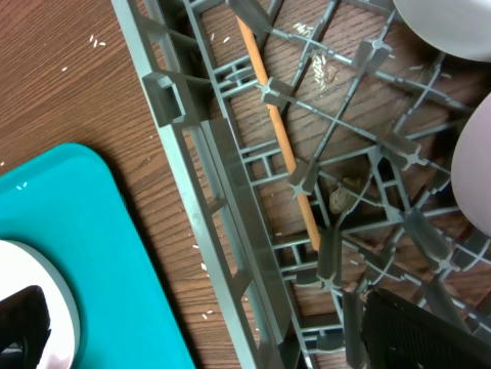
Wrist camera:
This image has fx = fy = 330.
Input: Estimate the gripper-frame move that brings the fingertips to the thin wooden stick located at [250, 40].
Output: Right 3.0 cm, up 6.6 cm, forward 17.9 cm
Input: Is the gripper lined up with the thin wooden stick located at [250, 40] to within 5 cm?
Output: No
